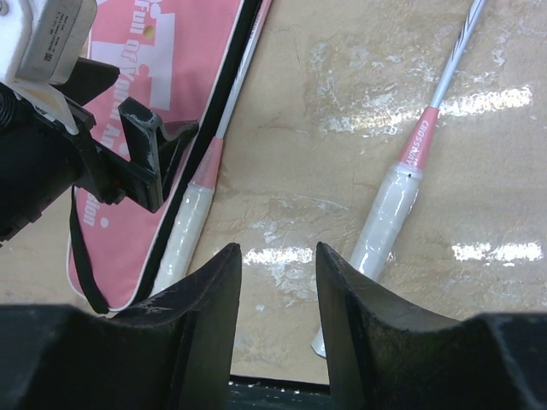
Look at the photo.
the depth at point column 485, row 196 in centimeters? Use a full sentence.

The camera depth at point column 485, row 196 is 23.9 centimetres.

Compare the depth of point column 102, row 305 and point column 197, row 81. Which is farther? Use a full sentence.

From the camera's viewpoint, the farther of point column 102, row 305 and point column 197, row 81 is point column 102, row 305.

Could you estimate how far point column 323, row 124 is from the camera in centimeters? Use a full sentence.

Point column 323, row 124 lies at roughly 27.4 centimetres from the camera.

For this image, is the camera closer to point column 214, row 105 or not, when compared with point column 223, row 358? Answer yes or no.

no

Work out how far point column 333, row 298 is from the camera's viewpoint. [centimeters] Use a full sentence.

The distance between the lens and point column 333, row 298 is 9.6 centimetres.

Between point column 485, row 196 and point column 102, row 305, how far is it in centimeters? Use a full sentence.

Measured point to point, point column 102, row 305 and point column 485, row 196 are 37.4 centimetres apart.

